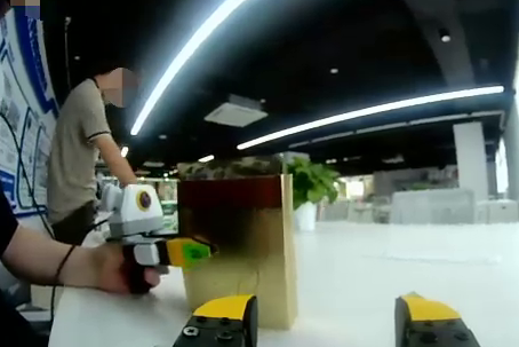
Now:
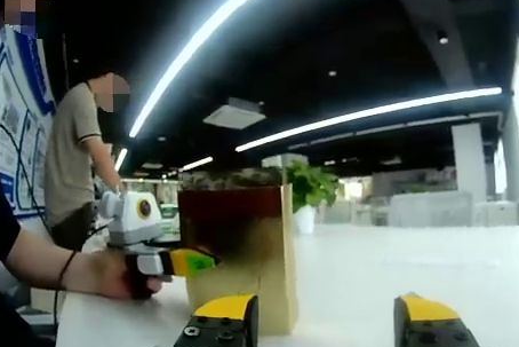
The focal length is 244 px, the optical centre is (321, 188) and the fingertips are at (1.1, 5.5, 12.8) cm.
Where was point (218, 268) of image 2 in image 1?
[216, 260]
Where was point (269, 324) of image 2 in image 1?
[267, 316]
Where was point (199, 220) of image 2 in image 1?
[197, 209]
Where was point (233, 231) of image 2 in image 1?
[232, 222]
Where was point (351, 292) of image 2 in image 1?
[351, 288]
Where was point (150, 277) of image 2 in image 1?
[147, 268]
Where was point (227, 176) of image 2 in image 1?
[227, 164]
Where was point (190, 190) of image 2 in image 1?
[188, 180]
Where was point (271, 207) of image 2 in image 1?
[271, 198]
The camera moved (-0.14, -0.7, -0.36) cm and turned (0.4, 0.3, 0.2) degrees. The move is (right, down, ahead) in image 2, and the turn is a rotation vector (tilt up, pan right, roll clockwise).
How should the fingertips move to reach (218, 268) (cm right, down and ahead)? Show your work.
Match in image 1: (216, 260)
Lens distortion: too large to triangulate
Estimated depth ~ 23.1 cm
Right of the camera ~ -10.8 cm
Down from the camera ~ 8.5 cm
From the fingertips = (right, down, depth) - fingertips = (-10.8, 8.5, 23.1) - (1.1, 5.5, 12.8) = (-11.9, 3.0, 10.3) cm
Would closing now pinch that exact spot? no
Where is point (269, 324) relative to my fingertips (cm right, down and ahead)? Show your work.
Match in image 1: (267, 316)
Lens distortion: too large to triangulate
Estimated depth ~ 22.2 cm
Right of the camera ~ -5.5 cm
Down from the camera ~ 14.3 cm
From the fingertips = (right, down, depth) - fingertips = (-5.5, 14.3, 22.2) - (1.1, 5.5, 12.8) = (-6.6, 8.8, 9.4) cm
Would closing now pinch that exact spot? no
